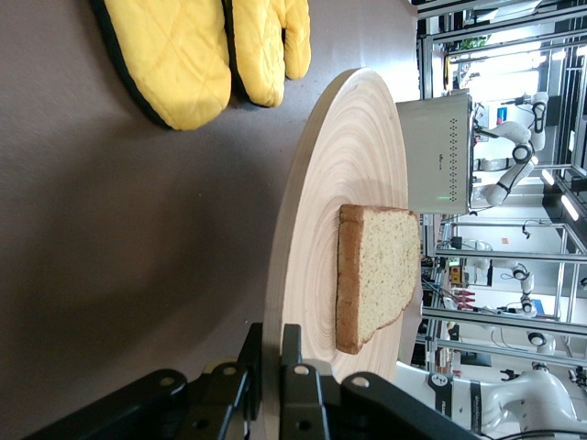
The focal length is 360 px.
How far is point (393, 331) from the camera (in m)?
0.35
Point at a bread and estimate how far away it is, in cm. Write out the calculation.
Pixel: (378, 237)
Opposite edges: (376, 329), (380, 207)
Span in pixels = sqrt((380 - 376)**2 + (329 - 207)**2) = 122 px
Physical span ~ 10.0 cm
Depth = focal length * physical span / span in pixels = 360 * 10.0 / 122 = 29.5 cm
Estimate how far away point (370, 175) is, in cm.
29.4
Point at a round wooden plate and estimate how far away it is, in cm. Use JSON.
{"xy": [349, 160], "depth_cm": 25.9}
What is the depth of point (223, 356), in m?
0.28
